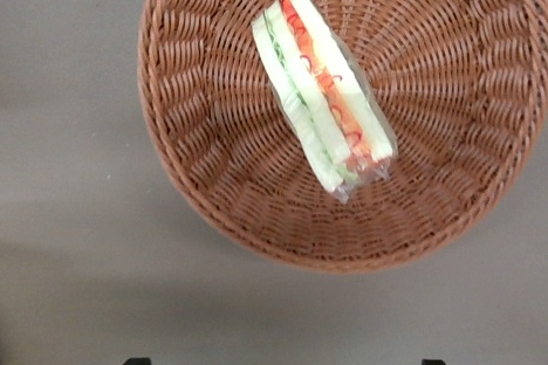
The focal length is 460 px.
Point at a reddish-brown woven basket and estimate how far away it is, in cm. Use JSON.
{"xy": [442, 15], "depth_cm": 33.7}
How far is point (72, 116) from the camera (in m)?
0.380
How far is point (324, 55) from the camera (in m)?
0.282
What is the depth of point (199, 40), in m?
0.340
